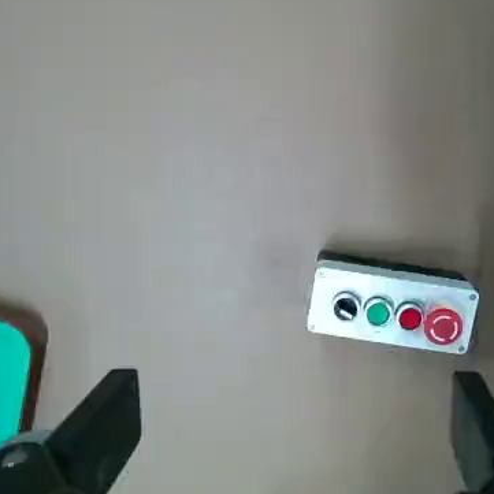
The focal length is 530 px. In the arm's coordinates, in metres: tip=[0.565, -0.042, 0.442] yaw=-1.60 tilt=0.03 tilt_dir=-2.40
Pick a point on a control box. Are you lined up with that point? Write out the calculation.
Control box: pixel (393, 312)
Spot straight below the gripper: (320, 195)
Offset right in the picture ≈ 0.074 m
Offset up in the picture ≈ -0.112 m
Picture right, in the arm's axes = (cos(yaw), sin(yaw)) = (cos(-1.60), sin(-1.60)) = (-0.029, -1.000)
Picture up, in the arm's axes = (-sin(yaw), cos(yaw)) = (1.000, -0.029)
Move = offset right × picture right + offset up × picture up = 0.074 × (-0.029, -1.000) + (-0.112) × (1.000, -0.029) = (-0.114, -0.071) m
Goal = tip + move = (0.565, -0.042) + (-0.114, -0.071) = (0.451, -0.113) m
Distance to move = √((-0.114)² + (-0.071)²) = 0.134 m
Lined up (within 0.02 m)? 0.134 ≥ 0.02, so no
